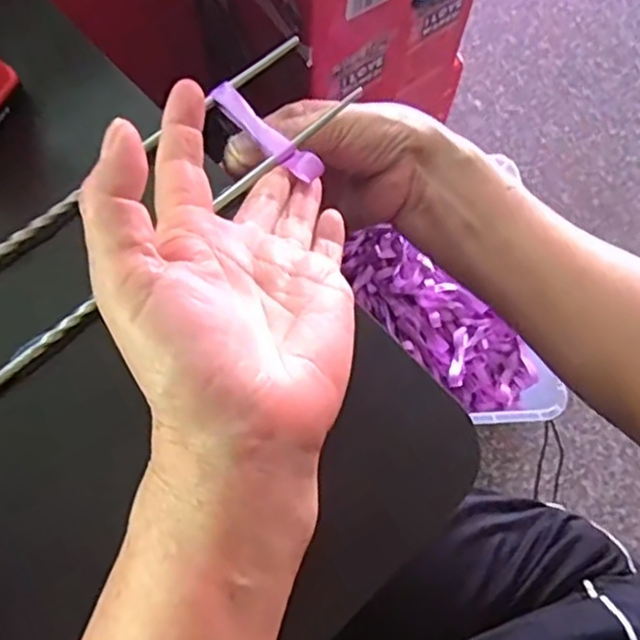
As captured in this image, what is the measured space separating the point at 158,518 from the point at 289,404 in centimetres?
5.3

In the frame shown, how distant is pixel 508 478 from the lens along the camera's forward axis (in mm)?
1017

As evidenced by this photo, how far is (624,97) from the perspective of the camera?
1300 mm

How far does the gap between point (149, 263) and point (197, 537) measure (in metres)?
0.086

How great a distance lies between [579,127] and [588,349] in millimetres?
1057

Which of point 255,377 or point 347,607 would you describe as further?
point 347,607

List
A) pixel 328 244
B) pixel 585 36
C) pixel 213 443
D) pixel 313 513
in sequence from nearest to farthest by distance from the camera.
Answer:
pixel 213 443
pixel 313 513
pixel 328 244
pixel 585 36

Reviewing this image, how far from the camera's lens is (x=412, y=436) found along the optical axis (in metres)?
0.277

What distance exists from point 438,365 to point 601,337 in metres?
0.318

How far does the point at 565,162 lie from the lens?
48.52 inches

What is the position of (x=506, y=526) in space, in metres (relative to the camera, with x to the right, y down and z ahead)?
(0.129, 0.143, 0.455)

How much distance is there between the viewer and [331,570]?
0.848ft

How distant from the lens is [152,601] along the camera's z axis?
0.635 ft

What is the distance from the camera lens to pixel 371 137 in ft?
1.124

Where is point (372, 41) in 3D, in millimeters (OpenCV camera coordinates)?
(48, -257, 604)

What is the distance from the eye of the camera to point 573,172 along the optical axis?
1227 mm

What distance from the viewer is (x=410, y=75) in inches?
27.25

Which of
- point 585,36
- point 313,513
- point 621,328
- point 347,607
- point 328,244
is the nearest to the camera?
point 313,513

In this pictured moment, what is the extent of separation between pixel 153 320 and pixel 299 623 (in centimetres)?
13.1

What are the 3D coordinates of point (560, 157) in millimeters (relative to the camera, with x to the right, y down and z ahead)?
(452, -305, 1235)

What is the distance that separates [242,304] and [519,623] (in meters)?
0.298

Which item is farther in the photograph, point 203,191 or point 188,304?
point 203,191

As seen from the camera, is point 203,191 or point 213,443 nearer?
point 213,443
